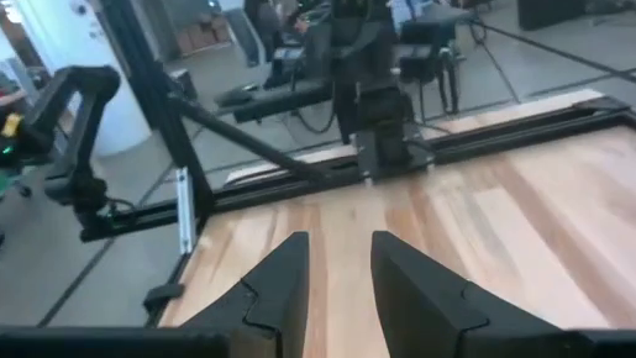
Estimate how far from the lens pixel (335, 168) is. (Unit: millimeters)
about 772 mm
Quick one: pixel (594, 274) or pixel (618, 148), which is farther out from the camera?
pixel (618, 148)
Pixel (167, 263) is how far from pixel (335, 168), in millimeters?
about 345 mm
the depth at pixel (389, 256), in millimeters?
about 89 mm
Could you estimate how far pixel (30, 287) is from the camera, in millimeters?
about 2396 mm
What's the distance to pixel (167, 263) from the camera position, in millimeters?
about 651 mm
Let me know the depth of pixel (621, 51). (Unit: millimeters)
about 3139 mm
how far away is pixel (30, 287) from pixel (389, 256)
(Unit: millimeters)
about 2998 mm
